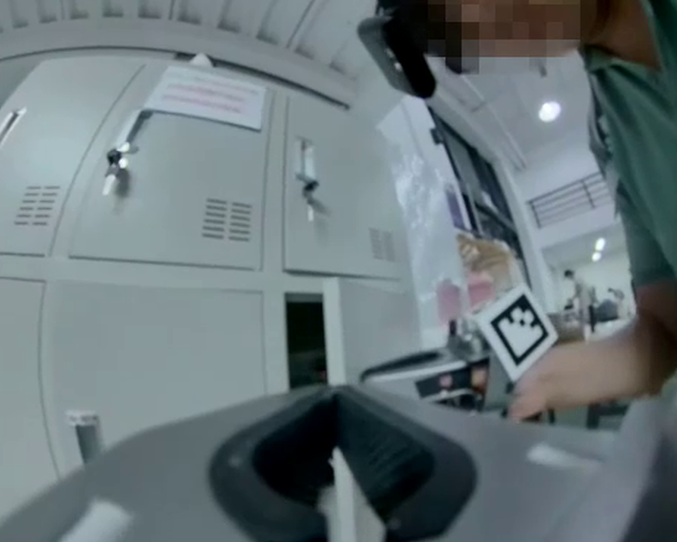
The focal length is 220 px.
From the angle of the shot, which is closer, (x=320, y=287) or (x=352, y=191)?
(x=320, y=287)

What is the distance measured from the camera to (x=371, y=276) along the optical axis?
15.83 inches

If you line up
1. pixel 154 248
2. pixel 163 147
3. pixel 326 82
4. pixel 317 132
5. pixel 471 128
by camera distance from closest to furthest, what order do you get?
pixel 154 248 → pixel 163 147 → pixel 317 132 → pixel 326 82 → pixel 471 128

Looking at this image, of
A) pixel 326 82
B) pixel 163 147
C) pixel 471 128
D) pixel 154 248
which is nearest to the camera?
pixel 154 248

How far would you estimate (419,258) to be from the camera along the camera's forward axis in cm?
63.5

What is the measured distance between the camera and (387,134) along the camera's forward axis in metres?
1.499

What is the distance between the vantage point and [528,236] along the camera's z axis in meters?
3.987

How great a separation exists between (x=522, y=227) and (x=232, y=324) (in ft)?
19.077

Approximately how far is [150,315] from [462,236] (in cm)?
133.0

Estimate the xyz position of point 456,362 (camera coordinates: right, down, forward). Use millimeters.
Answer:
(110, 84, 182)

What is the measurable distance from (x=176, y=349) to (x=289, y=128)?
425 millimetres

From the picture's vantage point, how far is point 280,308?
0.297 metres

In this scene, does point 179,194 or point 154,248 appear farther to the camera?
point 179,194

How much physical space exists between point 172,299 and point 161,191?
0.501ft

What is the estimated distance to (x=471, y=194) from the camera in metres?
2.779

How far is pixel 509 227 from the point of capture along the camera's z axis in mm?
3752

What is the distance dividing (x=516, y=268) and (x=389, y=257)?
4.050 ft

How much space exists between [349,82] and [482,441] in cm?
173.6

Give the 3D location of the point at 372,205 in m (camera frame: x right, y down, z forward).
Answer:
(0.073, -0.139, 0.455)

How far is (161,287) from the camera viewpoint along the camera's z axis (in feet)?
0.721

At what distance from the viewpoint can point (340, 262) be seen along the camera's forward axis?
37.1cm

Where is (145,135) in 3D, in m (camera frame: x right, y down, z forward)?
(-0.294, -0.212, 0.242)

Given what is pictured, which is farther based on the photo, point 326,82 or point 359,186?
point 326,82
